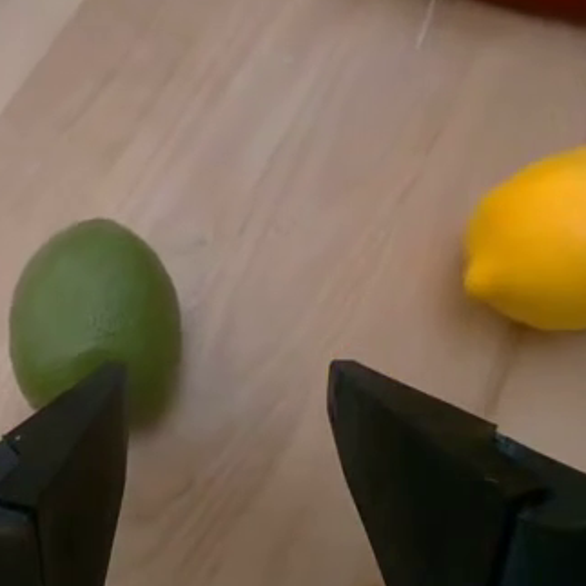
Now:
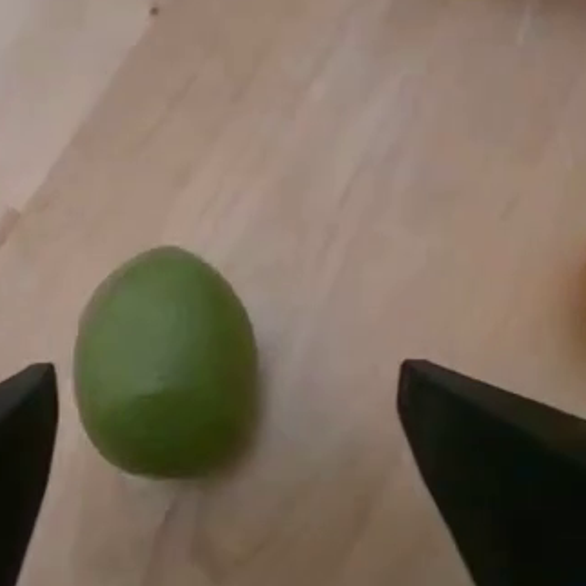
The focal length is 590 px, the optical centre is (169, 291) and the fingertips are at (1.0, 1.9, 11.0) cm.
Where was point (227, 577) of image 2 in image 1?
[149, 522]
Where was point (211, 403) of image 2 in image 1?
[139, 364]
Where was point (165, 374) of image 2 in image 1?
[98, 338]
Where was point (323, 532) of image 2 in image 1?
[233, 484]
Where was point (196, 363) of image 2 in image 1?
[128, 329]
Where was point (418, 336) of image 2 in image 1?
[320, 307]
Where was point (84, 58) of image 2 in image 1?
[16, 30]
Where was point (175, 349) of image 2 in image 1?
[107, 314]
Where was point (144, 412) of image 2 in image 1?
[76, 371]
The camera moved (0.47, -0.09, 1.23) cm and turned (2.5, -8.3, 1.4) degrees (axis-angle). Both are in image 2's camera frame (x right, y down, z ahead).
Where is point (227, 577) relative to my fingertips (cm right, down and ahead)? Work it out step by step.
Same point in image 1: (149, 522)
Lens distortion: small
Without the rotation = (149, 522) rotated by (-2.5, 8.3, -1.4) degrees = (241, 553)
Shift in y = 553 - 577 = -24 px
Pixels from centre = 553 - 291 = 262 px
Depth = (focal length * move down - pixels from centre * move ahead) / shift = (590 * (-0.09) - 262 * 1.23) / (-24) = (-53.1 - 322.26) / (-24) = -375.36 / (-24) = 15.6 cm
Right of the camera = (x - centre x) * depth / focal length = (227 - 169) * 15.6 / 590 = 1.5 cm
Down from the camera = (y - centre y) * depth / focal length = (577 - 291) * 15.6 / 590 = 7.6 cm
From the fingertips = (right, down, depth) - fingertips = (1.5, 7.6, 15.6) - (1.0, 1.9, 11.0) = (0.5, 5.7, 4.6) cm
Would the fingertips close on that exact spot? no
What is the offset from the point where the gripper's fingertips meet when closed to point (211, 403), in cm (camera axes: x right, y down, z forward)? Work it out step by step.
Same point in image 1: (139, 364)
Lens distortion: small
Without the rotation = (139, 364) rotated by (-2.5, 8.3, -1.4) degrees = (227, 390)
Shift in x = 227 - 211 = 16 px
Pixels from centre = 227 - 169 = 58 px
Depth = (focal length * move right - pixels from centre * move ahead) / shift = (590 * 0.47 - 58 * 1.23) / 16 = (277.3 - 71.34) / 16 = 205.96 / 16 = 12.9 cm
Right of the camera = (x - centre x) * depth / focal length = (211 - 169) * 12.9 / 590 = 0.9 cm
Down from the camera = (y - centre y) * depth / focal length = (403 - 291) * 12.9 / 590 = 2.4 cm
From the fingertips = (right, down, depth) - fingertips = (0.9, 2.4, 12.9) - (1.0, 1.9, 11.0) = (-0.1, 0.5, 1.9) cm
Would the fingertips close on that exact spot? no
